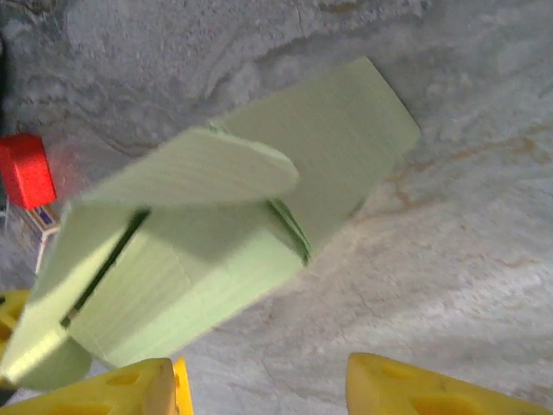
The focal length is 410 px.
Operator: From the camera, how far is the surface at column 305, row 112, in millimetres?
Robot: 124
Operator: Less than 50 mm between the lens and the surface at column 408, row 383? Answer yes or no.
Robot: no
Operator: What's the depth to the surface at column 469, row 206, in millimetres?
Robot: 175
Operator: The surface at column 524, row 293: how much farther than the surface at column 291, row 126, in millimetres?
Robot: 61
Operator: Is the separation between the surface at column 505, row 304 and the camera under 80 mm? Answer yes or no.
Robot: no
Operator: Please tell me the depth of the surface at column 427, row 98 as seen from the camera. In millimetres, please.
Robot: 167
